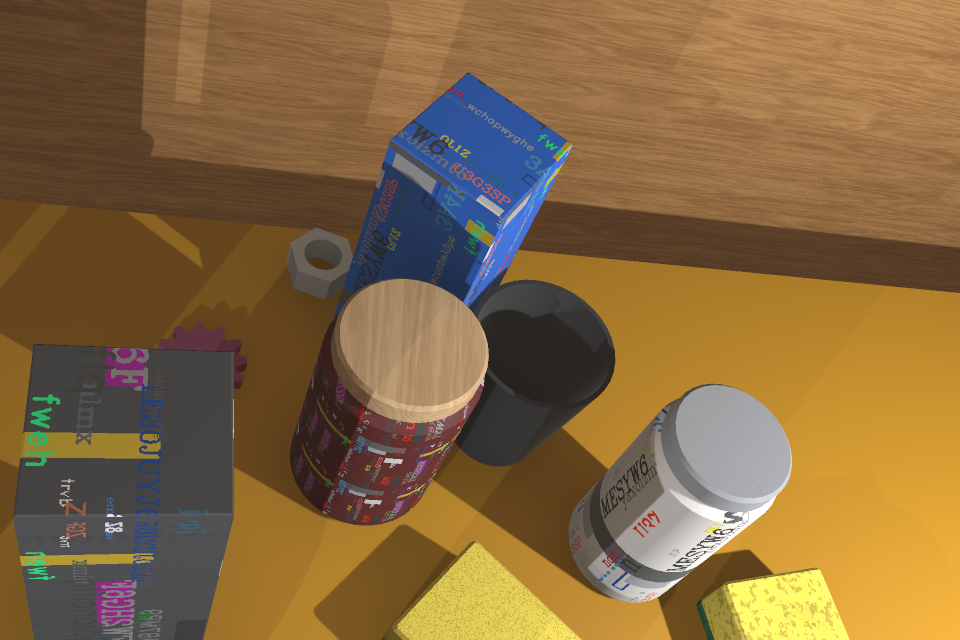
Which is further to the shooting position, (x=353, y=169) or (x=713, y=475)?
(x=353, y=169)

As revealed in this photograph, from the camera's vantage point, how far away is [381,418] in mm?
501

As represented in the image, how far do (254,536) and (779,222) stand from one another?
66.7cm

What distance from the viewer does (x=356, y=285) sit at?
1.970 feet

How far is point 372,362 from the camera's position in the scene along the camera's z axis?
0.497 metres

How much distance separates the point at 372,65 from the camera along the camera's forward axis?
2.653ft

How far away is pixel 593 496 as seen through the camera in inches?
23.66

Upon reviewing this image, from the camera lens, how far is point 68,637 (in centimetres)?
44.8

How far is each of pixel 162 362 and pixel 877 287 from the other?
637mm

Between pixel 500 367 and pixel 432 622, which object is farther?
pixel 500 367

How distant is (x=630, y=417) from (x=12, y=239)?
0.411 m

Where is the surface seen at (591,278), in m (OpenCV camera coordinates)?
(0.082, -0.030, 0.757)

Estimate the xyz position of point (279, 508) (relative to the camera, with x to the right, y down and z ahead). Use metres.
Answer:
(-0.114, 0.108, 0.590)

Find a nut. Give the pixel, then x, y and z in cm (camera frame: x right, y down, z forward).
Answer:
(323,250), at (-10.4, -4.6, 68.9)

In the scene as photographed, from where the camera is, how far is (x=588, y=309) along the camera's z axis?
608 millimetres

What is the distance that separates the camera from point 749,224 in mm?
1037

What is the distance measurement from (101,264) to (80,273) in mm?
14

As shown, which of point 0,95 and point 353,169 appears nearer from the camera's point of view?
point 0,95
